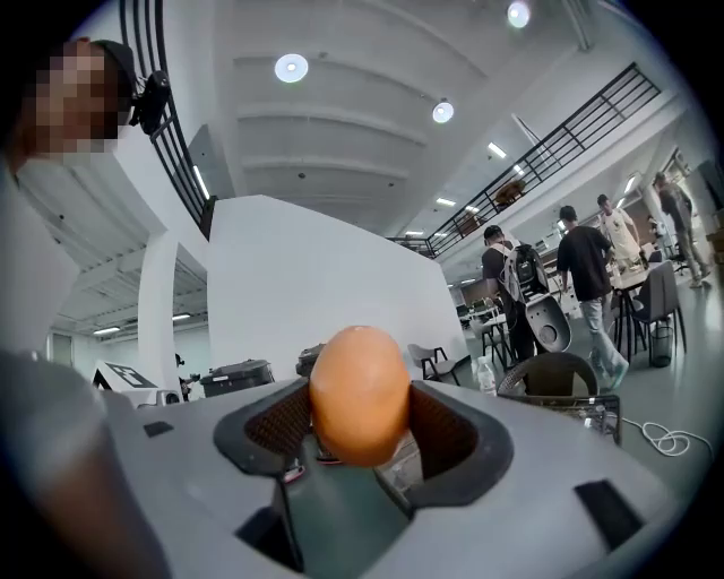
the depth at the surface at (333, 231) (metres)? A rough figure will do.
2.5 m
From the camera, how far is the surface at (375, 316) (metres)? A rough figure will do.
2.4 m
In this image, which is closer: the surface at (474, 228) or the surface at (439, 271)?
the surface at (439, 271)
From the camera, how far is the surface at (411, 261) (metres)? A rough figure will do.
3.0 m
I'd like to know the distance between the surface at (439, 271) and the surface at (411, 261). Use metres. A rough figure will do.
0.7 m
